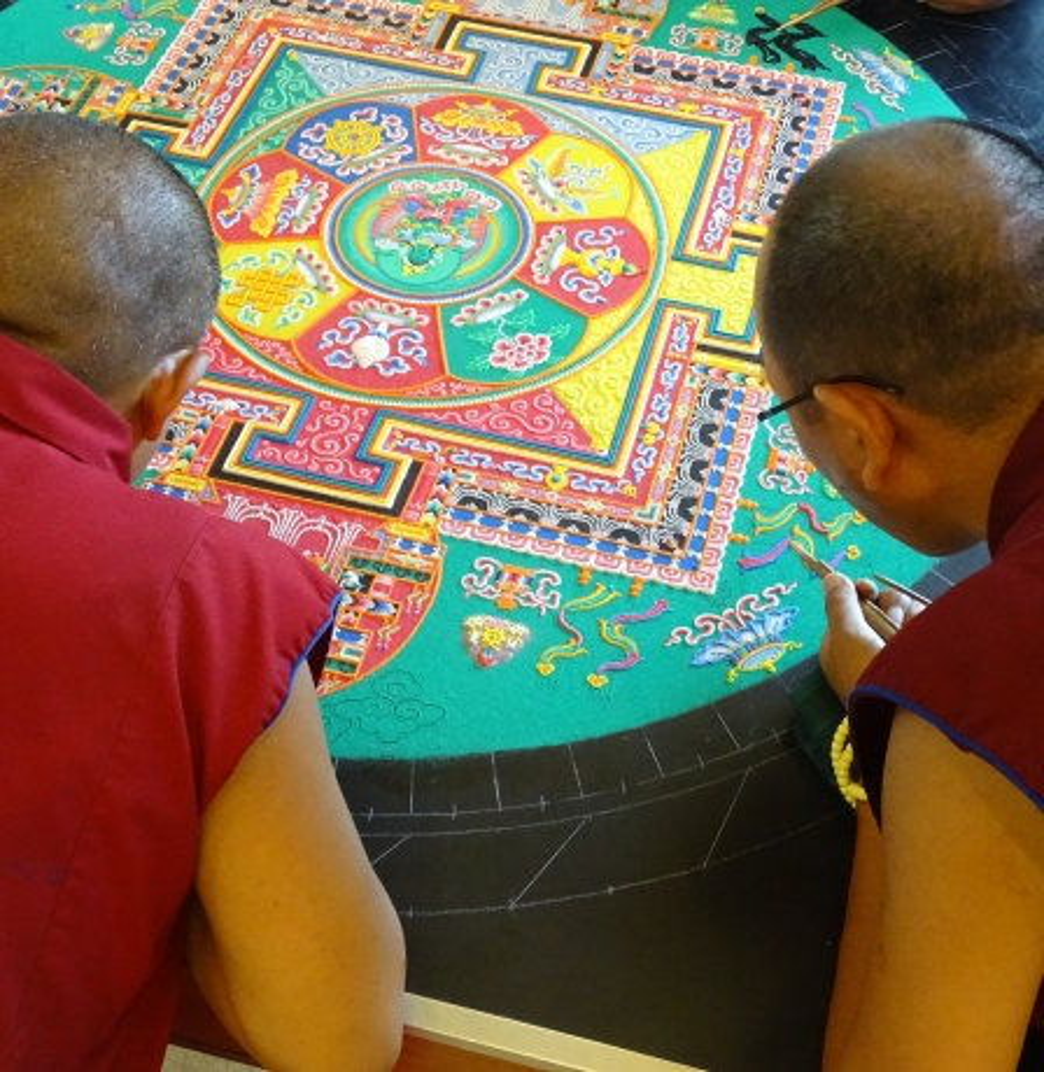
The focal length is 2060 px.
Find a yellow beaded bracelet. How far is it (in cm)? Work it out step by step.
Position in the image: (844, 765)
Endpoints: (842, 718), (854, 805)
Span in pixels = sqrt((854 - 842)^2 + (805 - 718)^2) = 88 px
Actual span: about 6.4 cm
Distance = focal length * actual span / span in pixels = 2060 * 6.4 / 88 = 149.8 cm
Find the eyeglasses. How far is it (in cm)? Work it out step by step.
Position in the image: (830, 381)
Endpoints: (758, 415), (900, 388)
Span in pixels = sqrt((900 - 758)^2 + (415 - 388)^2) = 145 px
Actual span: about 8.9 cm
Distance = focal length * actual span / span in pixels = 2060 * 8.9 / 145 = 126.4 cm
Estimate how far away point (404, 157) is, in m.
2.038
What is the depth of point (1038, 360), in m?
1.227
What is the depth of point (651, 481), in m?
1.748
